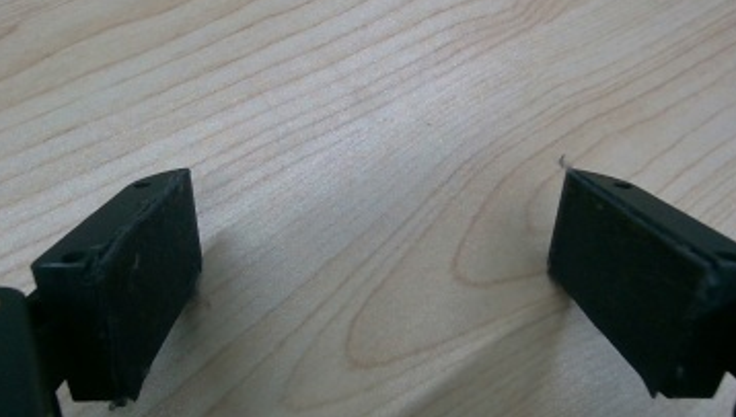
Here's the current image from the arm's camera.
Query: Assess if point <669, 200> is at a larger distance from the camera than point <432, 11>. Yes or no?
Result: no
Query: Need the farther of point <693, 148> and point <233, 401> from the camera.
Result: I'd go with point <693, 148>.
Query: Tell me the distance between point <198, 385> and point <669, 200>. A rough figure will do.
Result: Roughly 12 cm in a straight line.
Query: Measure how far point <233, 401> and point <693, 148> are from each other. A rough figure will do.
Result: The distance is about 13 cm.
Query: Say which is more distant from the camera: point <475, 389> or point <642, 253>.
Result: Point <475, 389> is farther.
